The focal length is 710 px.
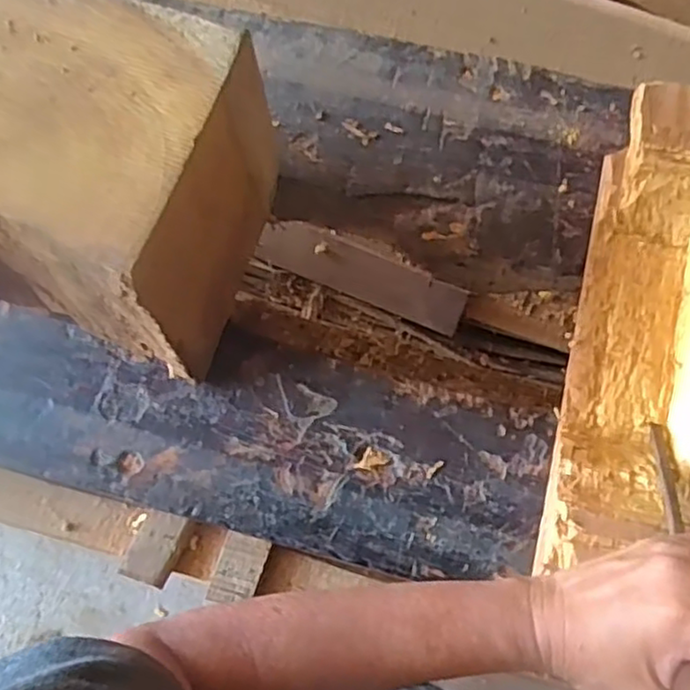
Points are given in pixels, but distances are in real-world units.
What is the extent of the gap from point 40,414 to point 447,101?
0.38m

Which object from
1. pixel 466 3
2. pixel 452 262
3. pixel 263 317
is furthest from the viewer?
pixel 466 3

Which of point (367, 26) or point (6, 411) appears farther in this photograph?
point (367, 26)

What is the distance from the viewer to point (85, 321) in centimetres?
47.8

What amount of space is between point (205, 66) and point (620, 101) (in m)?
0.32

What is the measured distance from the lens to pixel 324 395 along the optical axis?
1.579 feet

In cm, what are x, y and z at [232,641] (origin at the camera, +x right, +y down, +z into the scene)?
(-5.4, 14.4, 33.5)

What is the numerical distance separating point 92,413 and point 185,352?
3.79 inches

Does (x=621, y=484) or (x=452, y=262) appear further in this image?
(x=452, y=262)

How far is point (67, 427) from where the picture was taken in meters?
0.49

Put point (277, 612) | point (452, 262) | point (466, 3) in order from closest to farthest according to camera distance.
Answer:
point (277, 612) < point (452, 262) < point (466, 3)

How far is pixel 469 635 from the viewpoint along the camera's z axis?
1.121 ft

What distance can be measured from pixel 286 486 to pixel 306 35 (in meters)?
0.36

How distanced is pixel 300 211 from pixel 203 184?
0.545 feet

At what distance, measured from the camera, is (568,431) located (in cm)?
45.1

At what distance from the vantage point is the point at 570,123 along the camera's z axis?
537 mm

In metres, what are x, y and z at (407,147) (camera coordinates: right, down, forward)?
(0.047, -0.147, 0.542)

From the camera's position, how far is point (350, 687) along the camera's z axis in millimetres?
336

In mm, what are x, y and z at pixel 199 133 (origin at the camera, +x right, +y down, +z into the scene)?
(-77, -111, 387)

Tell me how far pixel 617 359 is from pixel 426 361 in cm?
25.0

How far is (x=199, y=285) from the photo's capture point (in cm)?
43.1

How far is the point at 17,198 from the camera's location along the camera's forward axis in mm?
372
